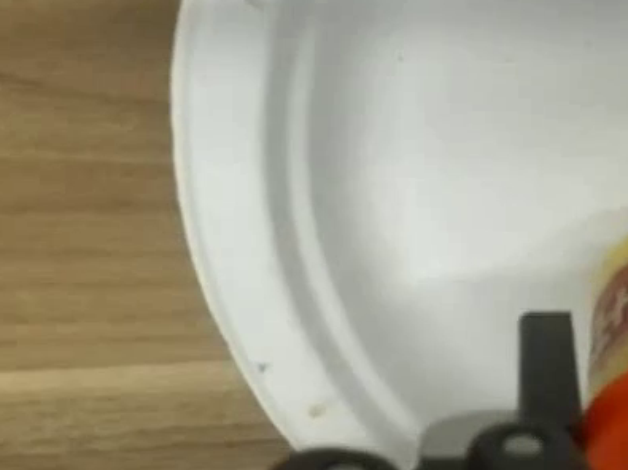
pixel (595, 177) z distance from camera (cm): 20.8
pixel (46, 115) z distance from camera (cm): 22.1
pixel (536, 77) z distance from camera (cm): 20.1
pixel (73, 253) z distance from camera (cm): 23.3
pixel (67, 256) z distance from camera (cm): 23.4
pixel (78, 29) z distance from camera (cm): 21.2
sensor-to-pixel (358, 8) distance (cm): 19.4
